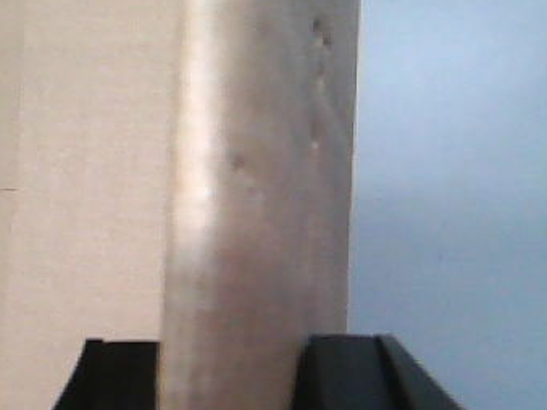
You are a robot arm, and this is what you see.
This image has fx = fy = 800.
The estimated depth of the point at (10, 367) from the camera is 33.9 centimetres.
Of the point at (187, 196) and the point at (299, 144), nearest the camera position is the point at (187, 196).
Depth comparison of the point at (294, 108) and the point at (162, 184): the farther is the point at (162, 184).
